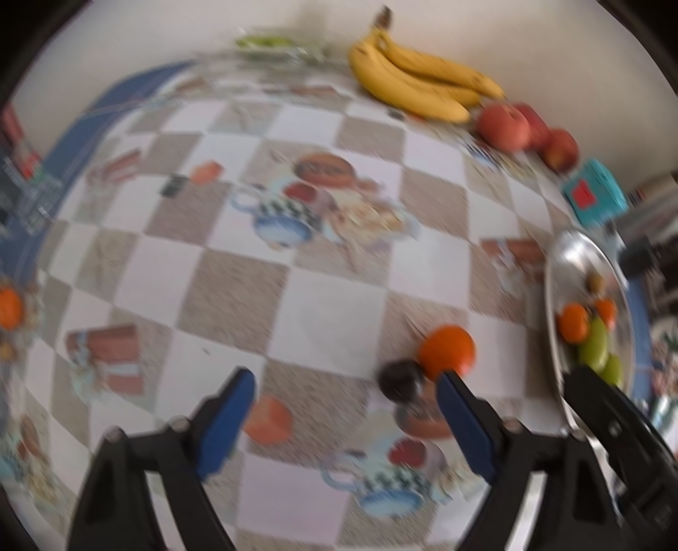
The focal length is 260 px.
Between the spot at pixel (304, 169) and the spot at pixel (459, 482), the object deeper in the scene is the spot at pixel (304, 169).
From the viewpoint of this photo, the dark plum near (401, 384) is 138 mm away.
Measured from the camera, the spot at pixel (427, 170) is 216 mm away.
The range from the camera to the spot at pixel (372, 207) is 195 mm.
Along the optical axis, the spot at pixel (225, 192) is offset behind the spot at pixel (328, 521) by 62 mm.
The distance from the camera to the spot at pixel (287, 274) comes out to 169 mm.
